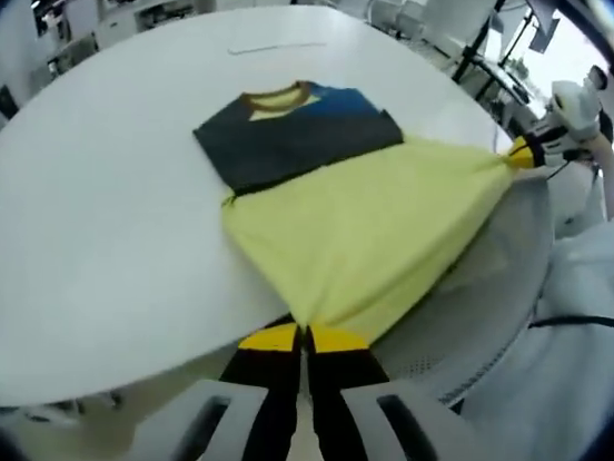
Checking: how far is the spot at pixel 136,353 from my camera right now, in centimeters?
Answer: Roughly 18.4 centimeters
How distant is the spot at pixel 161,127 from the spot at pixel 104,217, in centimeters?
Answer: Roughly 18.1 centimeters
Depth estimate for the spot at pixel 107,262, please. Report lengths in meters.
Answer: Roughly 0.218 meters
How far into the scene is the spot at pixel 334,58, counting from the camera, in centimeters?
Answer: Roughly 50.4 centimeters
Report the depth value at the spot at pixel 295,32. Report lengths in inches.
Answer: Roughly 22.5 inches
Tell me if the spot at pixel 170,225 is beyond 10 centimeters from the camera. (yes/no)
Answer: Yes
